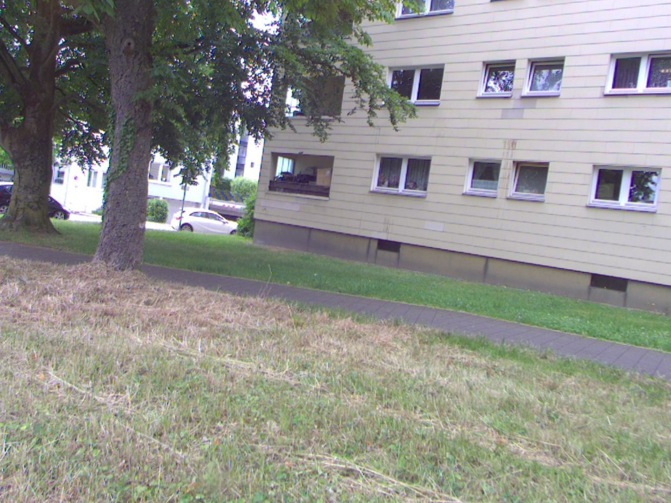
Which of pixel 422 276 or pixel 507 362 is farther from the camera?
pixel 422 276

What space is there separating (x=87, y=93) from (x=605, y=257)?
15201 millimetres

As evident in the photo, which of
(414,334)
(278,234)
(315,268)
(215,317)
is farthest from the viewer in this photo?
(278,234)

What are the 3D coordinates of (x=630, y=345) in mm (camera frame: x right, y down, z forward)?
(4272, 1309, 9619)

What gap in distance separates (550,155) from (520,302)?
4.72 meters

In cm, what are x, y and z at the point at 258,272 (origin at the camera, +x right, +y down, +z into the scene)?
(-161, 42, 1268)

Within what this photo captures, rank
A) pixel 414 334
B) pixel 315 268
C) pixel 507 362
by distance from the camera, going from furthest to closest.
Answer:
pixel 315 268, pixel 414 334, pixel 507 362

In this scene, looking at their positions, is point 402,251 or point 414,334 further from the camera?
point 402,251

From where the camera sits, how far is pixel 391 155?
1945 cm

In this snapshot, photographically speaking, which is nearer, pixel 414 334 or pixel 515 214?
pixel 414 334

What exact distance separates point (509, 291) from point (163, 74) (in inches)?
422

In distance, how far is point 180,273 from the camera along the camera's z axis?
11.4m

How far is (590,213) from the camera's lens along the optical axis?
1596 centimetres

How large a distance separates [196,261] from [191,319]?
7.95m

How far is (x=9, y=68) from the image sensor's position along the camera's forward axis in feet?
45.8

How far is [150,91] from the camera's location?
291 inches

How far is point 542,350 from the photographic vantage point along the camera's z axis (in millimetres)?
7543

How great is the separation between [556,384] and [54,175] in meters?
13.6

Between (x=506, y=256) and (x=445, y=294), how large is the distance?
15.0 ft

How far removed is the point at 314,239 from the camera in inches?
820

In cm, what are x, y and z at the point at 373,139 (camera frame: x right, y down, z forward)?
(117, -342, 1965)

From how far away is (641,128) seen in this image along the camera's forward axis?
1535cm

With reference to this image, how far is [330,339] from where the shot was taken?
5.96 meters
